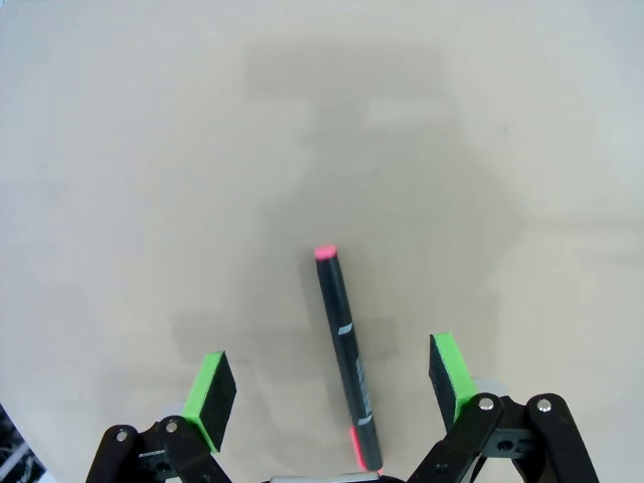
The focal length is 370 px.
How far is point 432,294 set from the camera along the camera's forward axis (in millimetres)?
154

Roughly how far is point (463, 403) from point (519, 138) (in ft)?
0.35

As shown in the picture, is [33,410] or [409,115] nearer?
[409,115]

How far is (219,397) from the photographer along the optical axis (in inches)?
4.81

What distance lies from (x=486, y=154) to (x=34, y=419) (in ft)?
1.21

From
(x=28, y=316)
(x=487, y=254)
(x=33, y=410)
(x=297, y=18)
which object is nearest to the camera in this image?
(x=297, y=18)

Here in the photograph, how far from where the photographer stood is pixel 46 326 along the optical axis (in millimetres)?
181

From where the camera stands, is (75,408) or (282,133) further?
(75,408)

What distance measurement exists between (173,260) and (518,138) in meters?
0.16

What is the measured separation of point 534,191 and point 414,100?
65 millimetres

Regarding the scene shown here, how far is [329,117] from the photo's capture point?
13.6cm

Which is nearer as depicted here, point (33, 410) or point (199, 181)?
point (199, 181)

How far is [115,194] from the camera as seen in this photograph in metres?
0.15

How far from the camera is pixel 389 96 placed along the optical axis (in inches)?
5.20

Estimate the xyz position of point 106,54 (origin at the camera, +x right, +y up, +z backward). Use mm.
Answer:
(-102, 92, -133)

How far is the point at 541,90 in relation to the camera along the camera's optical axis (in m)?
0.12

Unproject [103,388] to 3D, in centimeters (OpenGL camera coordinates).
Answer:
(-13.8, -8.8, -18.9)

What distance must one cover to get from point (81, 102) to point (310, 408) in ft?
0.63

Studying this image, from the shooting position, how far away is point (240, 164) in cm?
14.4

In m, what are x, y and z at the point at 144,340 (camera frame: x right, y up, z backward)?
(-0.095, -0.048, -0.174)

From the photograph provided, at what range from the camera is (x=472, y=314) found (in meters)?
0.15

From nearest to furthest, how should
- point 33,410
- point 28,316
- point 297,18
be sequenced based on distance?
point 297,18 < point 28,316 < point 33,410

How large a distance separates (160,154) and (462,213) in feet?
0.43
